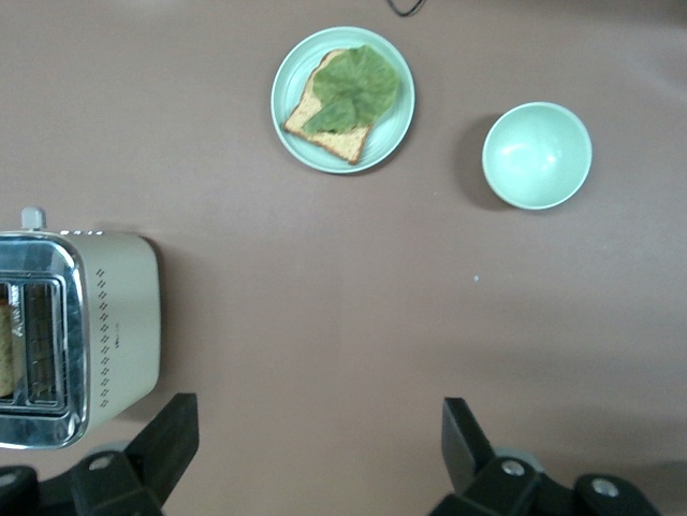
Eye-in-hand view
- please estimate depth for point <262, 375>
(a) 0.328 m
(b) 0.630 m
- b
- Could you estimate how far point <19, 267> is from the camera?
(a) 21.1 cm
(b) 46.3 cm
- b
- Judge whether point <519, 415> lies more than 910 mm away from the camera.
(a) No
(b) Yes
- a
